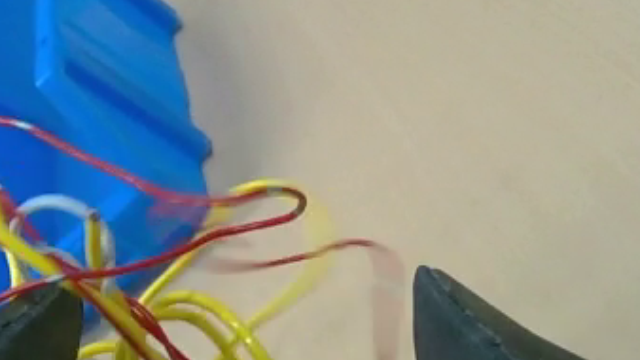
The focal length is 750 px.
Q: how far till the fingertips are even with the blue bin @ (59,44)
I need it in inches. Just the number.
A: 8
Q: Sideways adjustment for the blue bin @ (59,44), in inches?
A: left by 4
